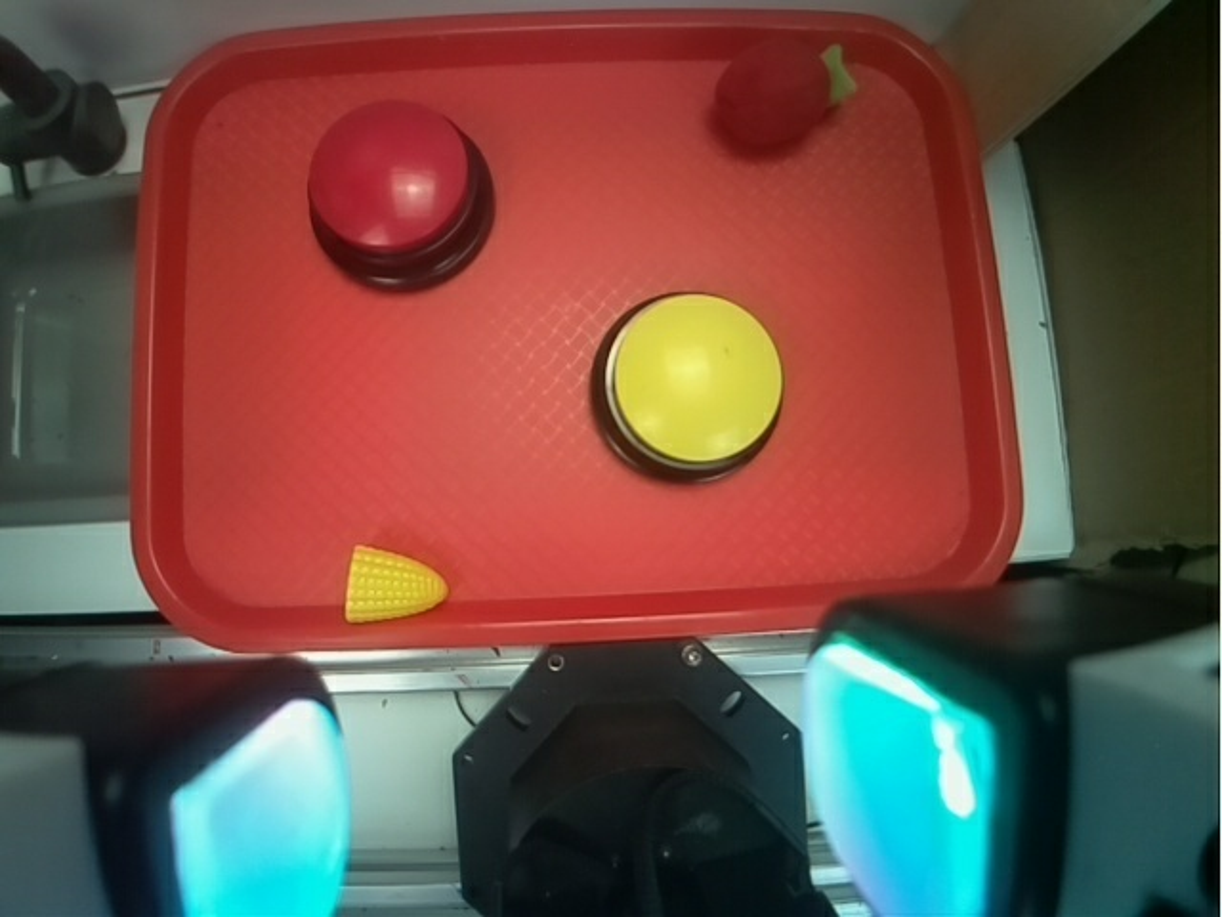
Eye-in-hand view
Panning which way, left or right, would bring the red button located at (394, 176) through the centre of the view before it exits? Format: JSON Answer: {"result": "left"}
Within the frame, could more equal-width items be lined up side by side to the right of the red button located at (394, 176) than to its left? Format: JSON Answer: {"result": "yes"}
